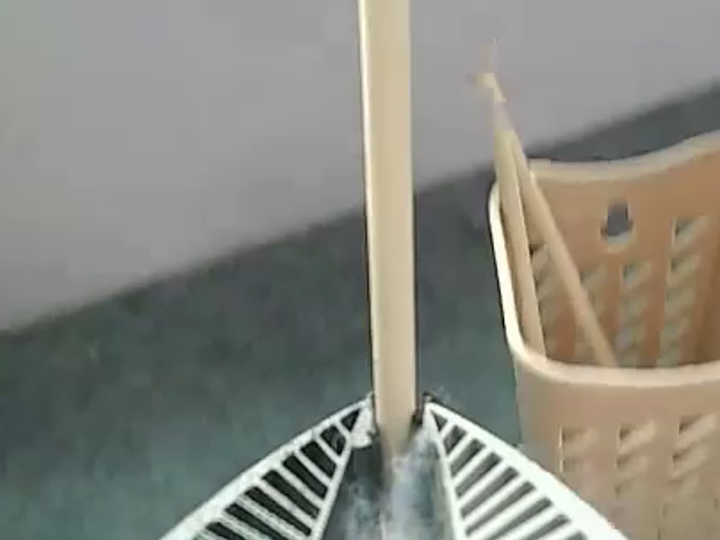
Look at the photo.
- please estimate depth for the spot at pixel <651, 460>
[inches] Digits only.
= 8.5
- Identify whichever of the pale wall at pixel <107, 88> and the beige perforated basket at pixel <676, 391> lies farther from the camera.
= pale wall
- How far is the pale wall at pixel <107, 88> from the spot at pixel <704, 13> (inches)? Digits only.
= 13.0
- How far apart, point to point, are the beige perforated basket at pixel <676, 391> and the spot at pixel <612, 473> (inches)? Digits only.
= 1.8
- What depth would a depth sensor at the camera report for the spot at pixel <704, 13> (inches)? Digits only.
= 18.1
